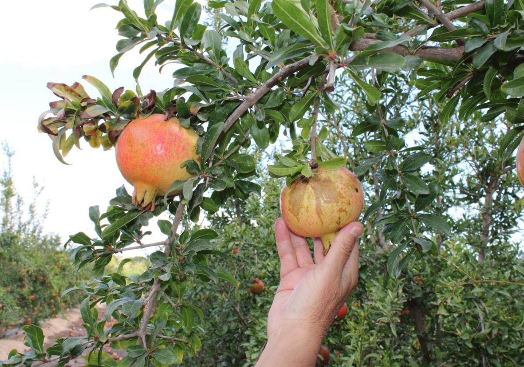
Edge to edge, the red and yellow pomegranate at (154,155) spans nine centimetres.
